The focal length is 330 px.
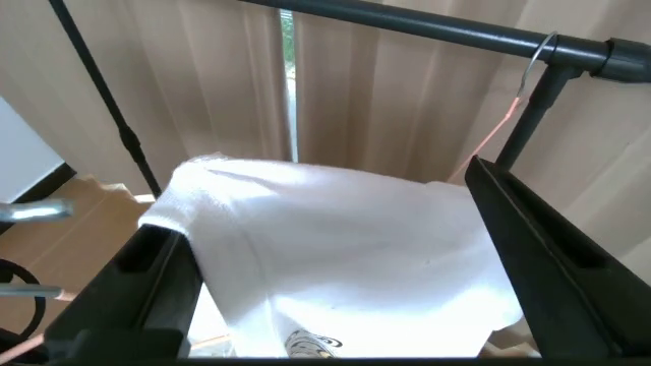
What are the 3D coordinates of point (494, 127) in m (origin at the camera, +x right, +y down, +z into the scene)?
(0.310, -0.097, 0.590)

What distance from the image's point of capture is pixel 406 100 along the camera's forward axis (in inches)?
24.66

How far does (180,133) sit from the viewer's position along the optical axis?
0.935 m

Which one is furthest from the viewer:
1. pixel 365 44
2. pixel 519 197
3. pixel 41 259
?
pixel 41 259

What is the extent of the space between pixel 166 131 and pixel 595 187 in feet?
3.382

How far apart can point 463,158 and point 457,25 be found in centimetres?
39.8

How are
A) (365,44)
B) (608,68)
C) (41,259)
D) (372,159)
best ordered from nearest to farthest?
(608,68) → (365,44) → (372,159) → (41,259)

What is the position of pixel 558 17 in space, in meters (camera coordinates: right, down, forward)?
(0.313, -0.217, 0.431)

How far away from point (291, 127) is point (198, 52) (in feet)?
0.839

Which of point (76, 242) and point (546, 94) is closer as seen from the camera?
point (546, 94)

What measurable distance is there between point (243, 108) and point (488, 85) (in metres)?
0.526

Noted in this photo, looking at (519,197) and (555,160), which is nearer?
(519,197)

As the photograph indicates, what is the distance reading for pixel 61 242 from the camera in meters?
1.460

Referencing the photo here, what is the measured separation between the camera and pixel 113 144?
1.142 metres

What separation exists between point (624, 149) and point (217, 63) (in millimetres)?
770

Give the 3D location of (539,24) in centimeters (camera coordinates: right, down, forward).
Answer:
(29.7, -21.5, 44.6)

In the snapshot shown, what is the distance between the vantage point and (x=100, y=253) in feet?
4.711

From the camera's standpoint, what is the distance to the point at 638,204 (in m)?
0.583

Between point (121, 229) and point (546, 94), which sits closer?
point (546, 94)

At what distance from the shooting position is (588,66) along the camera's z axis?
300 mm

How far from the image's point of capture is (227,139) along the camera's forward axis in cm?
89.2

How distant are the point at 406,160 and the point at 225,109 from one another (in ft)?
1.475

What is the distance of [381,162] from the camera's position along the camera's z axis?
0.770 m
